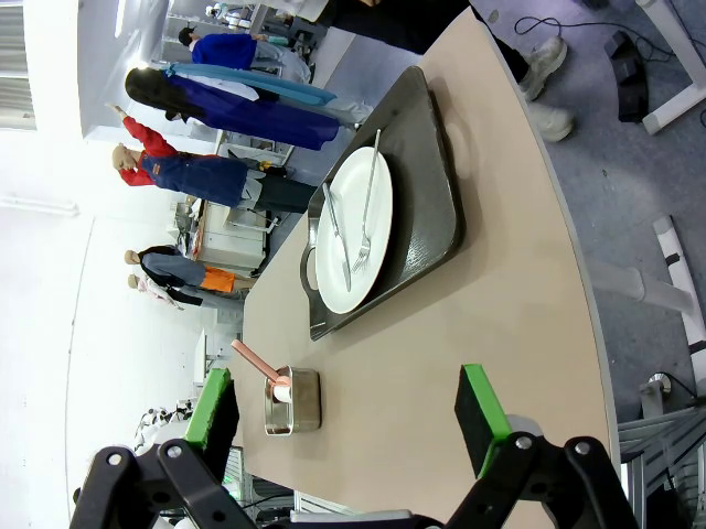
**Question:** Tell me the distance from the camera to the spot at (x=265, y=281). (in cm) Round it. Write numbers in words.
**Answer:** one hundred thirteen centimetres

**Question:** Tell me the distance from the camera to the spot at (x=257, y=185). (in cm) Round it. Write numbers in words.
**Answer:** two hundred fifty-seven centimetres

**Question:** Tell me the distance from the camera to the spot at (x=569, y=85). (in cm) Round it. Write numbers in words.
**Answer:** one hundred eighteen centimetres

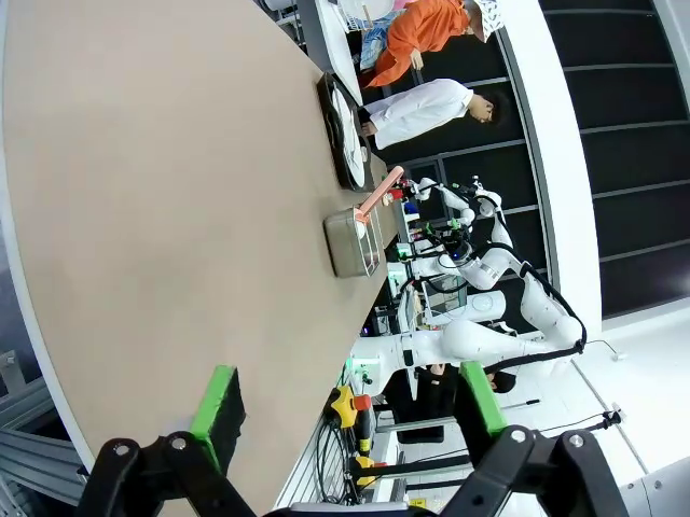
**Question:** Tell me the distance from the camera to the spot at (x=596, y=268). (in cm) Round it. Write numbers in words.
**Answer:** four hundred thirteen centimetres

**Question:** Tell me the distance from the camera to the spot at (x=573, y=205). (in cm) Round it. Write numbers in words.
**Answer:** four hundred thirteen centimetres

**Question:** Tell me the distance from the camera to the spot at (x=164, y=155). (in cm) Round it. Write numbers in words.
**Answer:** twenty-seven centimetres

